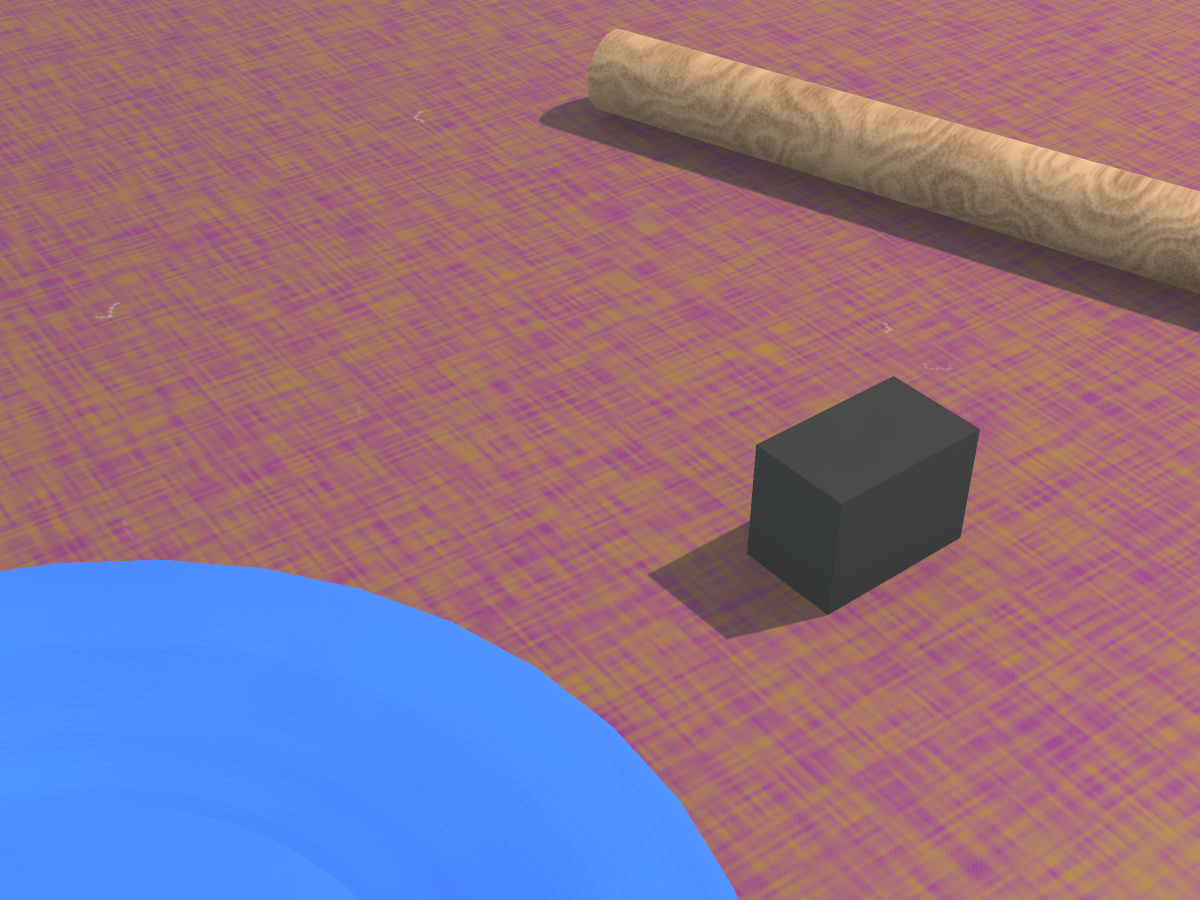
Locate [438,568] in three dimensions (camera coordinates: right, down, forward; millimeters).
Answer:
(-34, 25, 356)

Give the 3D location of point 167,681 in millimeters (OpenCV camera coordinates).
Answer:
(-79, 42, 313)

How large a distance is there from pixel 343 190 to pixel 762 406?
151mm

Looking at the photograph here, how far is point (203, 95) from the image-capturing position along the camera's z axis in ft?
1.749

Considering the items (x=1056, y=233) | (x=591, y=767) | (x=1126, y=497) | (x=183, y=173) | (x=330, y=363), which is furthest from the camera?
(x=183, y=173)

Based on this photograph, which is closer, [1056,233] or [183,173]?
[1056,233]

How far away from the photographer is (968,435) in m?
0.347

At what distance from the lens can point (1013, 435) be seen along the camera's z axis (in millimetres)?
396

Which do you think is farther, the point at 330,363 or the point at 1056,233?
the point at 1056,233

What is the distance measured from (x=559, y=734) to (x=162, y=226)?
0.233m

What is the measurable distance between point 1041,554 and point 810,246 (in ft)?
0.434

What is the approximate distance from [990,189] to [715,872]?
0.799 ft

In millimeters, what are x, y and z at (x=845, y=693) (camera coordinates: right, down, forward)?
(47, 47, 329)

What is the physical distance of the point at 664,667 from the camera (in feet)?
1.096

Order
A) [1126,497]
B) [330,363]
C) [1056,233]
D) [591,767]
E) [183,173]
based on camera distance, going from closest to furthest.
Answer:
1. [591,767]
2. [1126,497]
3. [330,363]
4. [1056,233]
5. [183,173]

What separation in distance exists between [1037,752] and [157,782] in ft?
0.523

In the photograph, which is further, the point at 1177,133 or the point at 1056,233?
the point at 1177,133

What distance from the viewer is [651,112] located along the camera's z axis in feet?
1.658

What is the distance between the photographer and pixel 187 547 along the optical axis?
36.1cm

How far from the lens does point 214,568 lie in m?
0.328

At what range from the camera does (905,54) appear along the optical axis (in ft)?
1.851

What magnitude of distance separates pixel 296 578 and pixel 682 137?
0.777 ft

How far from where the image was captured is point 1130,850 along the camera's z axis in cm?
29.9
